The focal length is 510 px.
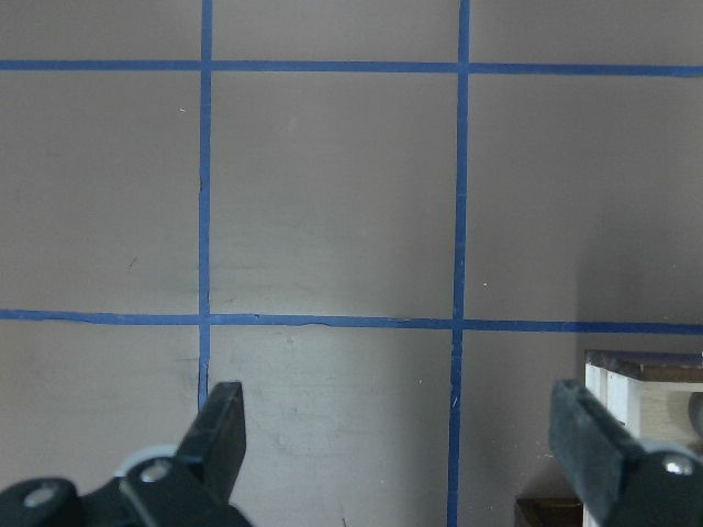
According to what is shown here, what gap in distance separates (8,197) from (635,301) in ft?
1.96

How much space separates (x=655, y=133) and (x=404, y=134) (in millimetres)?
230

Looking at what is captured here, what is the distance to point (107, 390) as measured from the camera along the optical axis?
19.24 inches

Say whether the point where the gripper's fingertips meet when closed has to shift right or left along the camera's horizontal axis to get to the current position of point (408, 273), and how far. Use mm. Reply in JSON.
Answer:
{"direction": "right", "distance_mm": 33}

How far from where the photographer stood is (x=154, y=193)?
0.48 metres

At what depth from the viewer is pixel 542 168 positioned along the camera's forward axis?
18.66 inches

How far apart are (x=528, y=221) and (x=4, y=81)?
50.9 cm

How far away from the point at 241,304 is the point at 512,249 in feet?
0.85

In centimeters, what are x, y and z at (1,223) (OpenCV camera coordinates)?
(-34.1, -3.7, 48.5)

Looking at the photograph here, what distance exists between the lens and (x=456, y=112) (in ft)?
1.55

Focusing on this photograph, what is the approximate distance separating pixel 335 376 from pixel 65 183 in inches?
12.32

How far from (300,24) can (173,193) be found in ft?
0.65

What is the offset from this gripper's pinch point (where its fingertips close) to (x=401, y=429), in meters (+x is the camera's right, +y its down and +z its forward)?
(0.027, 0.119, 0.325)

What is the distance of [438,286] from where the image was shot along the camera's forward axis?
479 millimetres

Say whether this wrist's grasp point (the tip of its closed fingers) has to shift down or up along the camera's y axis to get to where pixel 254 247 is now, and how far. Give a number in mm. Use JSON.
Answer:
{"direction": "up", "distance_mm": 52}

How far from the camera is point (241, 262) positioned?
0.48 meters

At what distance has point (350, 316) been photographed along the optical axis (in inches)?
18.95

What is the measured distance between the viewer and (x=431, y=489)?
0.48 metres

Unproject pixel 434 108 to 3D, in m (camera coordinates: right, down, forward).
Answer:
(0.069, -0.142, 0.474)

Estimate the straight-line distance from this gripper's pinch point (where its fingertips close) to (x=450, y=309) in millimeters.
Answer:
329

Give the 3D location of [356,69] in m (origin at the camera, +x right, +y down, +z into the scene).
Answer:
(-0.003, -0.178, 0.474)

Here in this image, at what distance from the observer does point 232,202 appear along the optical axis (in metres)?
0.48
